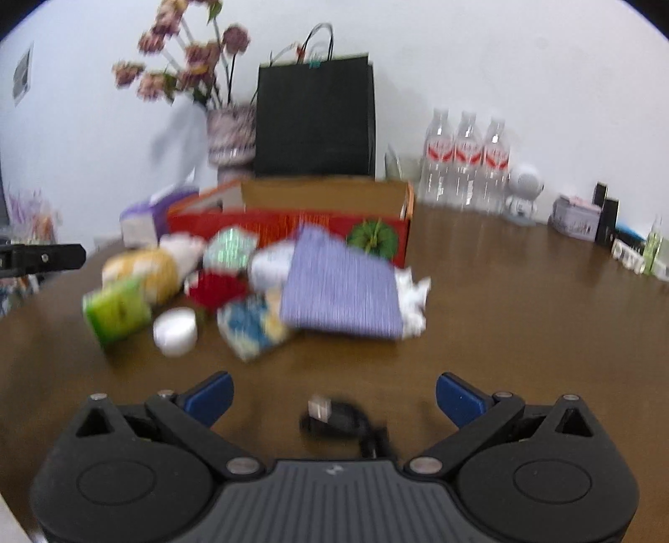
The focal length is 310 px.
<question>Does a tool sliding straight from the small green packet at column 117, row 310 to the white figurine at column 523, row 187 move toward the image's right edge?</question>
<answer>Yes</answer>
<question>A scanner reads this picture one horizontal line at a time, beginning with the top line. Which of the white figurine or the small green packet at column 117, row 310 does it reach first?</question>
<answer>The white figurine</answer>
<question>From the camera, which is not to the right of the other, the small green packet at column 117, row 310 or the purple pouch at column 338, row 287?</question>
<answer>The small green packet</answer>
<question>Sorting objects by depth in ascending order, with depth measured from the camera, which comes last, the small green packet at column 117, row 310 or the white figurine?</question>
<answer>The white figurine</answer>
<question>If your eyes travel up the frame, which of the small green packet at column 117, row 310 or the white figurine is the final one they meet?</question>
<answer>The white figurine</answer>
